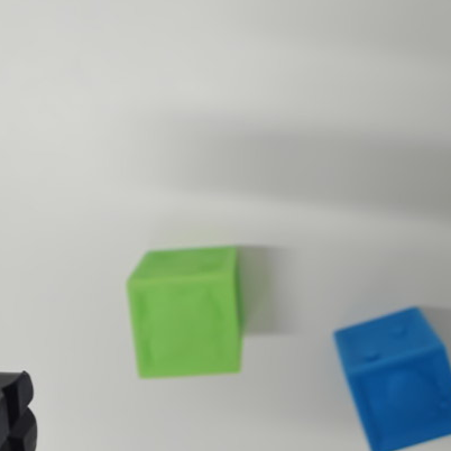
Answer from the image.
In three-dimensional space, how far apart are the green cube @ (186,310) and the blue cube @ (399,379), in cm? Approximately 11.9 centimetres.
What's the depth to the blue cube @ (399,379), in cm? Maybe 30.3 centimetres.
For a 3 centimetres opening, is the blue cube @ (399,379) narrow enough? nope
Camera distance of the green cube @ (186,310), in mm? Estimated at 286 millimetres.
